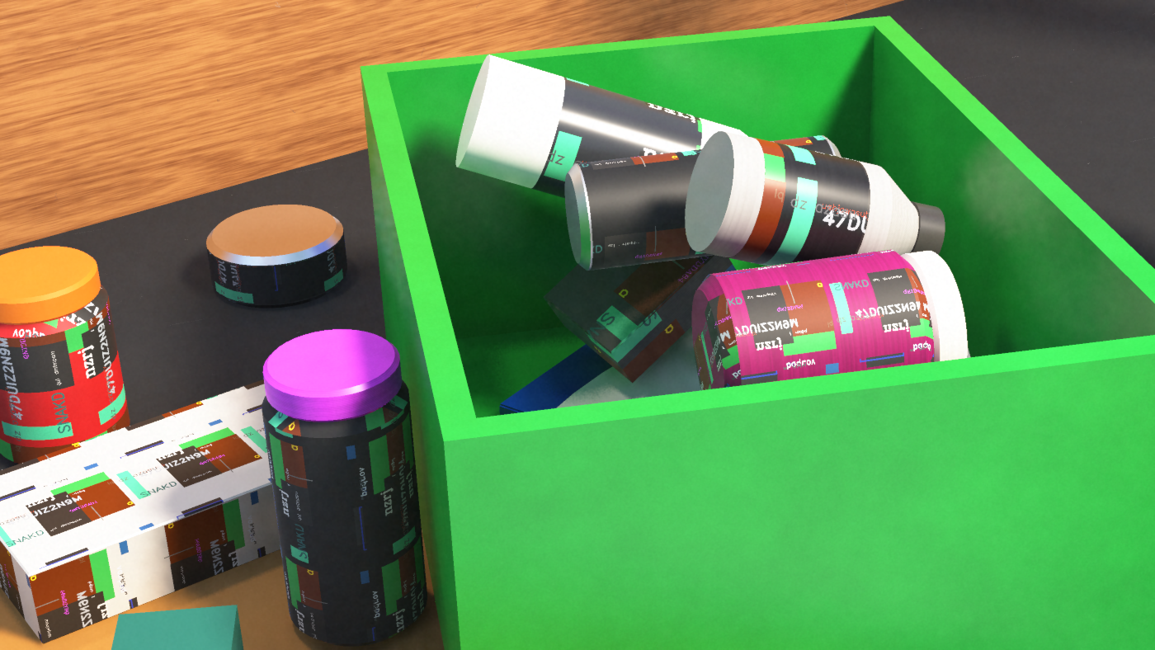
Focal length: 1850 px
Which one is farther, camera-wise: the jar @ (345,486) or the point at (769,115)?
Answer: point at (769,115)
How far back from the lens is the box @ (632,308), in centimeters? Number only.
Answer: 96.6
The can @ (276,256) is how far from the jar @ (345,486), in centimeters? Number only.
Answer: 36.2
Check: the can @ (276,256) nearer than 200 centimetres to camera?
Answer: Yes
